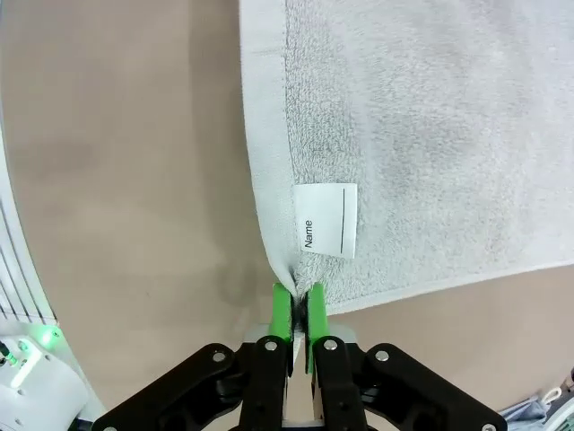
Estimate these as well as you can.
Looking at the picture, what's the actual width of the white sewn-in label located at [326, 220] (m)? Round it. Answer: Best guess: 0.03m.
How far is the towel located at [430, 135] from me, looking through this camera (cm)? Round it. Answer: It's 14cm away.
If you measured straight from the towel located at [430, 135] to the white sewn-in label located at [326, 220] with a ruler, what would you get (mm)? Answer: Just about 66mm.
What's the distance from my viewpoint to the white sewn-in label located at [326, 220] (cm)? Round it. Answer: The camera is 15cm from the white sewn-in label located at [326, 220].
